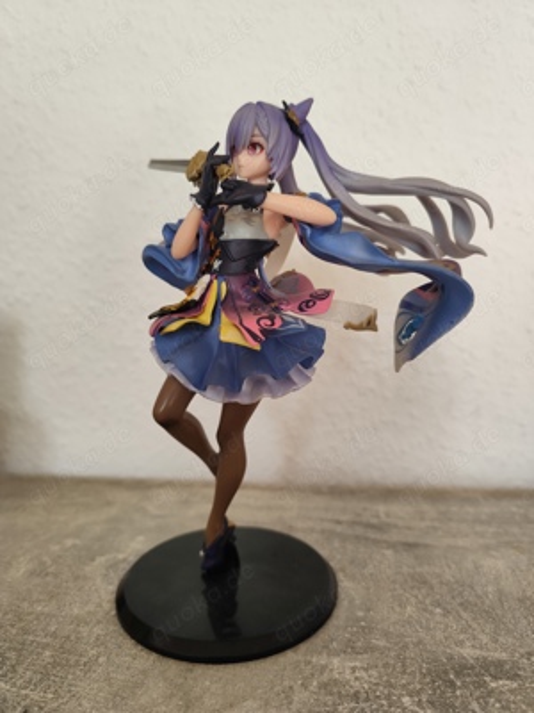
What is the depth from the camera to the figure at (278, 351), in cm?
24.4
